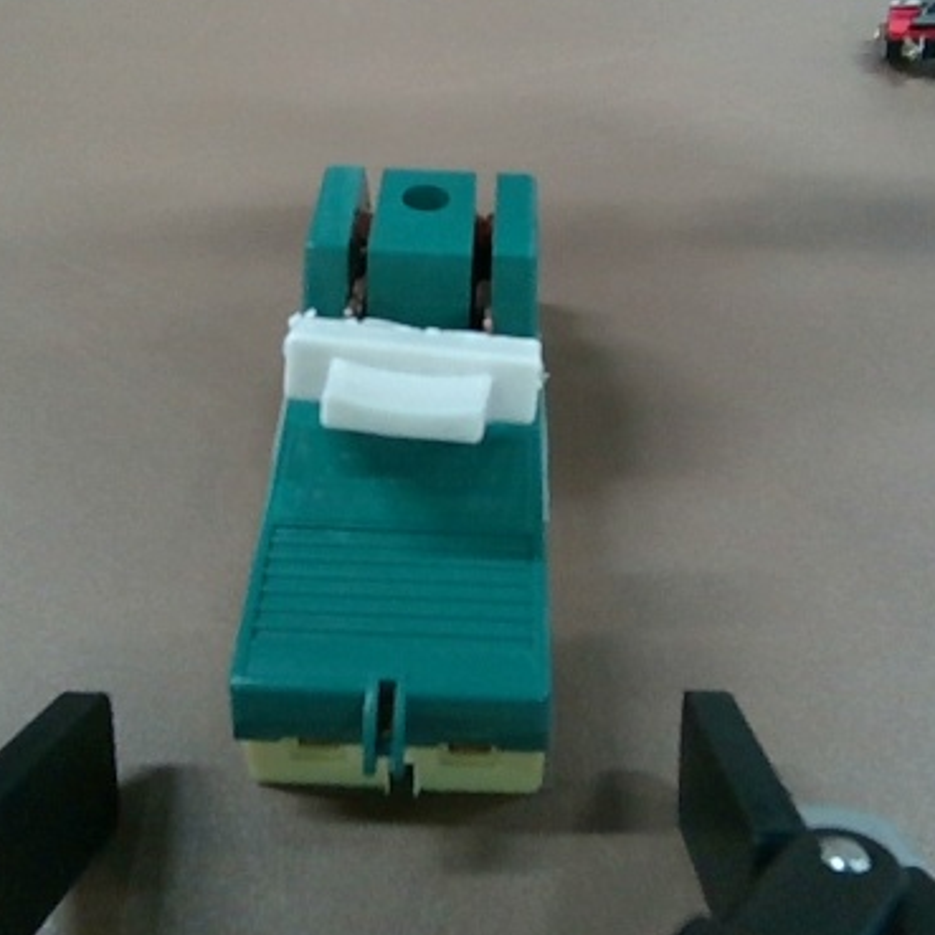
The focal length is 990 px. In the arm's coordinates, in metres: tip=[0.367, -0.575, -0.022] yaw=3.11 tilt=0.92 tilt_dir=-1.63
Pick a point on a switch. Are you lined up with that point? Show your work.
Switch: pixel (396, 619)
Spot straight below the gripper: (397, 749)
Gap right in the picture ≈ 0.001 m
Gap up in the picture ≈ -0.001 m
Picture right, in the arm's axes = (cos(yaw), sin(yaw)) = (cos(3.11), sin(3.11)) = (-1.000, 0.032)
Picture up, in the arm's axes = (-sin(yaw), cos(yaw)) = (-0.032, -1.000)
Move = gap right · picture right + gap up · picture up = 0.001 · (-1.000, 0.032) + (-0.001) · (-0.032, -1.000) = (-0.001, 0.001) m
Goal = tip + move = (0.367, -0.575) + (-0.001, 0.001) = (0.366, -0.574) m
Length of the move = √((-0.001)² + 0.001²) = 0.001 m
Lined up (within 0.02 m)? 0.001 < 0.02, so yes
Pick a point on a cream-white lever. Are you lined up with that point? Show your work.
Cream-white lever: pixel (409, 378)
Spot straight below the gripper: (397, 749)
Gap right in the picture ≈ 0.002 m
Gap up in the picture ≈ 0.024 m
Picture right, in the arm's axes = (cos(yaw), sin(yaw)) = (cos(3.11), sin(3.11)) = (-1.000, 0.032)
Picture up, in the arm's axes = (-sin(yaw), cos(yaw)) = (-0.032, -1.000)
Move = gap right · picture right + gap up · picture up = 0.002 · (-1.000, 0.032) + 0.024 · (-0.032, -1.000) = (-0.003, -0.024) m
Goal = tip + move = (0.367, -0.575) + (-0.003, -0.024) = (0.364, -0.599) m
Length of the move = √((-0.003)² + (-0.024)²) = 0.024 m
Lined up (within 0.02 m)? 0.024 ≥ 0.02, so no
